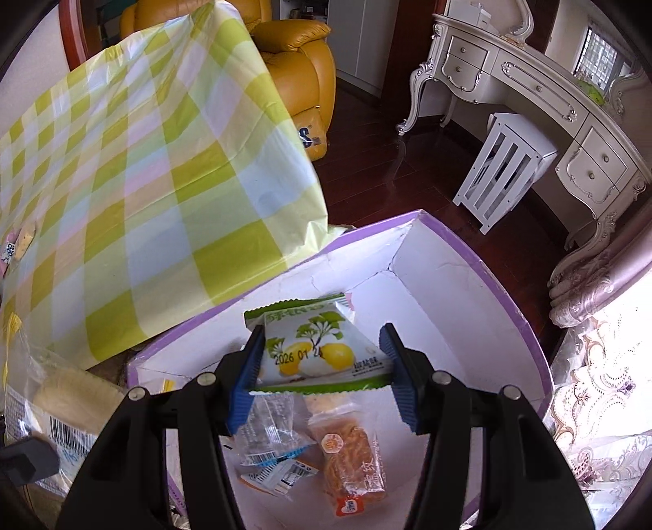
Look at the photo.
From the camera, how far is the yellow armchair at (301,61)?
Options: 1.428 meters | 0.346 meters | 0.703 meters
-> 0.703 meters
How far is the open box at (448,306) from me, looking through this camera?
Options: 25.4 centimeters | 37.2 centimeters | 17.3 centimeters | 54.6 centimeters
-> 25.4 centimeters
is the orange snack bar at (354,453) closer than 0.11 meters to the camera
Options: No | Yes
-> No
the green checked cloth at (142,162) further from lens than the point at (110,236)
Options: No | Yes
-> Yes
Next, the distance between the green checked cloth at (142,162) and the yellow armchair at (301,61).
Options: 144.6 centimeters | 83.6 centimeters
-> 83.6 centimeters
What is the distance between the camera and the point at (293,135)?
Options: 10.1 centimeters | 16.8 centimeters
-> 16.8 centimeters
